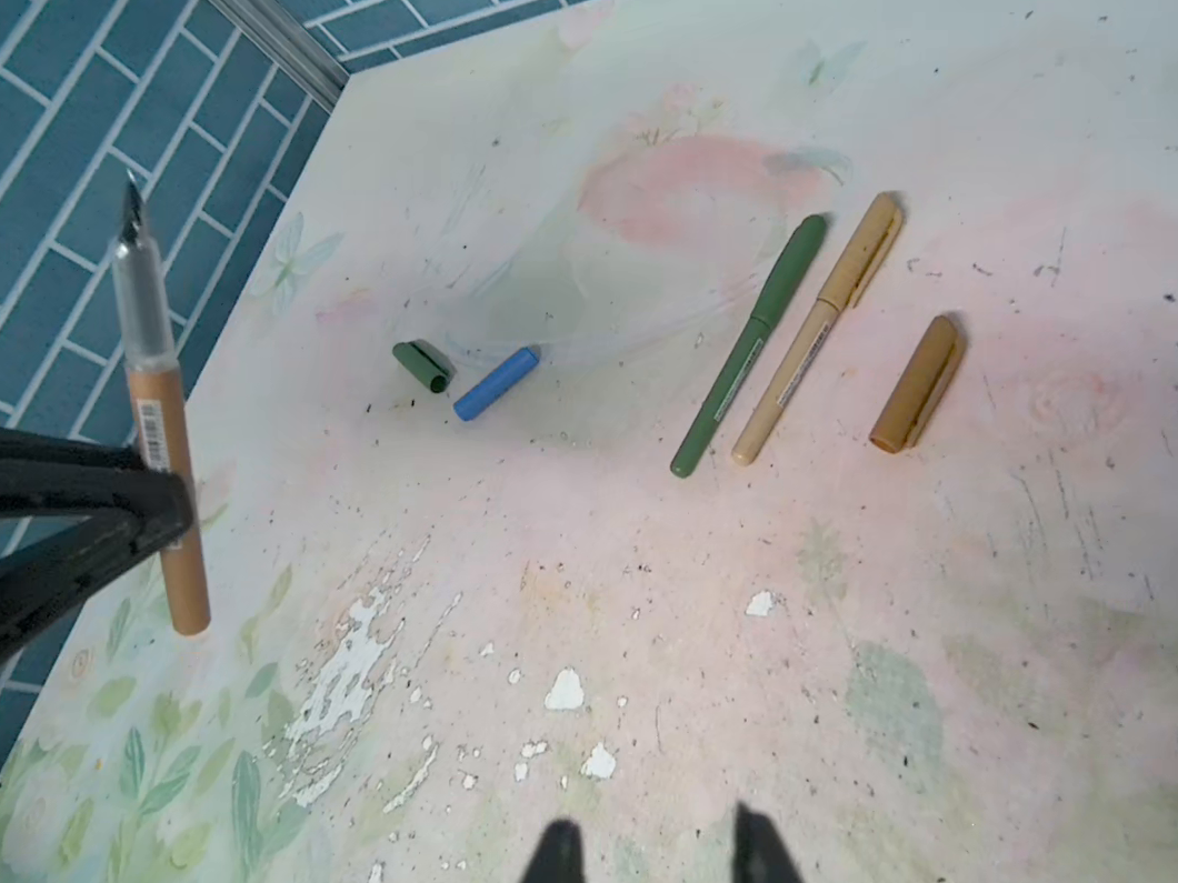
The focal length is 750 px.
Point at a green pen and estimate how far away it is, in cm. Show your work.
Position in the image: (795, 258)
Opposite edges: (676, 476), (819, 214)
Size in the image = sqrt((819 - 676)^2 + (476 - 214)^2) = 298 px
Physical size ≈ 14.1 cm
Distance from the camera = focal length * physical size / size in the image = 750 * 14.1 / 298 = 35.5 cm
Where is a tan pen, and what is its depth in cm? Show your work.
Position in the image: (868, 248)
Opposite edges: (739, 463), (895, 201)
Size in the image = sqrt((895 - 739)^2 + (463 - 201)^2) = 305 px
Physical size ≈ 13.8 cm
Distance from the camera = focal length * physical size / size in the image = 750 * 13.8 / 305 = 33.9 cm
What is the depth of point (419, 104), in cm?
66.2
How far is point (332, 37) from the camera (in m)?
0.742
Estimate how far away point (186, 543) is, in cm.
19.5
